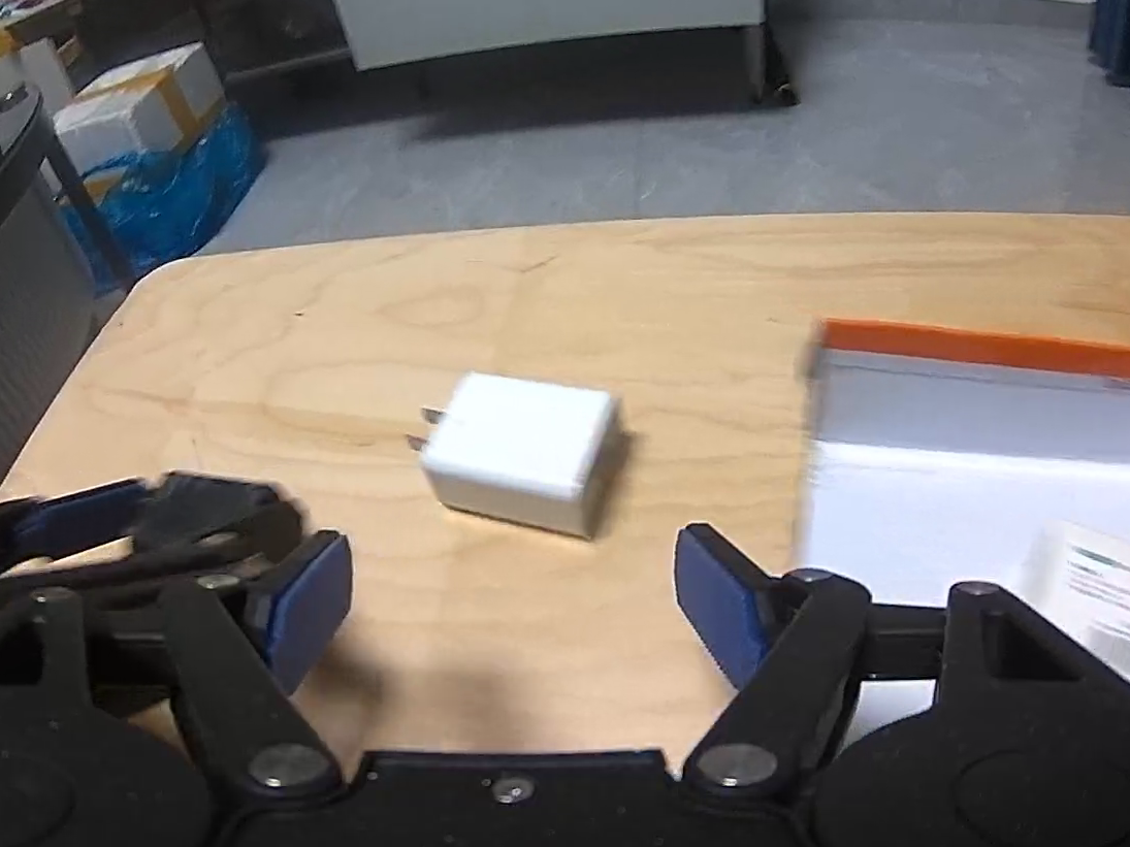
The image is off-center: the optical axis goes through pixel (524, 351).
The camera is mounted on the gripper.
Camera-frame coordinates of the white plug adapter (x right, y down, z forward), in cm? 0.1, 2.6, 21.4
